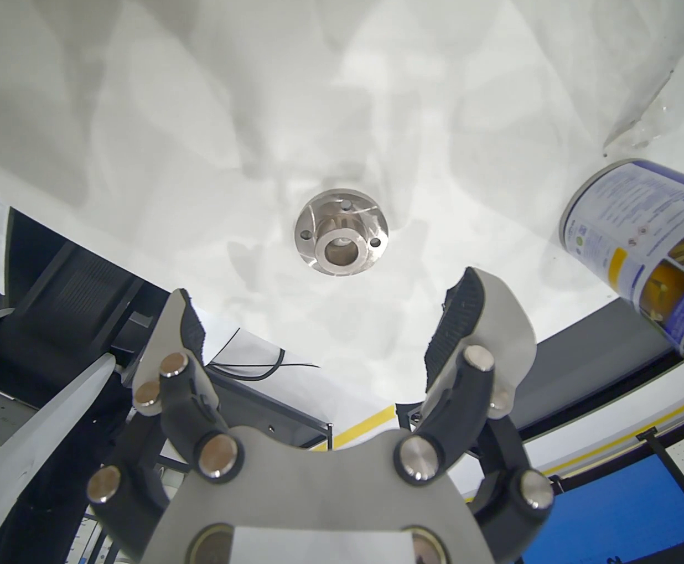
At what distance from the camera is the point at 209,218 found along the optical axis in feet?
0.520

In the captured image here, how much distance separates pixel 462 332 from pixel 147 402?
99mm

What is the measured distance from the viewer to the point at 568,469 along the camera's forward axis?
1.872 meters

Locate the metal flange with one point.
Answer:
(341, 239)

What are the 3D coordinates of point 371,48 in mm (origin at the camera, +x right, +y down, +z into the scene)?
(13, -103, 110)

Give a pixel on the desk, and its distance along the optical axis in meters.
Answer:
(206, 104), 0.121 meters

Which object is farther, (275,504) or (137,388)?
(137,388)

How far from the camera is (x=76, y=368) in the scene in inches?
17.41

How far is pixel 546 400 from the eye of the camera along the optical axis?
0.662m

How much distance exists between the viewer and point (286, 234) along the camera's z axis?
0.543 feet

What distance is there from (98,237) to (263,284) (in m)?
0.115

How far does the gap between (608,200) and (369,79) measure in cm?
13.5

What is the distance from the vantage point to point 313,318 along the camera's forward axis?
210 mm

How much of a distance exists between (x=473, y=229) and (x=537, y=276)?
0.066 m

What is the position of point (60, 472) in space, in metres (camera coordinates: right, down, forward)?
(-0.845, 0.576, 0.673)

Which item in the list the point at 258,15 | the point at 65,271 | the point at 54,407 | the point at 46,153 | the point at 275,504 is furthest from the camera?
the point at 65,271

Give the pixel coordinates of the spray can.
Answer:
(637, 243)

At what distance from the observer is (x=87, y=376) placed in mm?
416

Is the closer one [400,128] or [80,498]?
[400,128]

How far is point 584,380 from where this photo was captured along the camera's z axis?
2.035ft
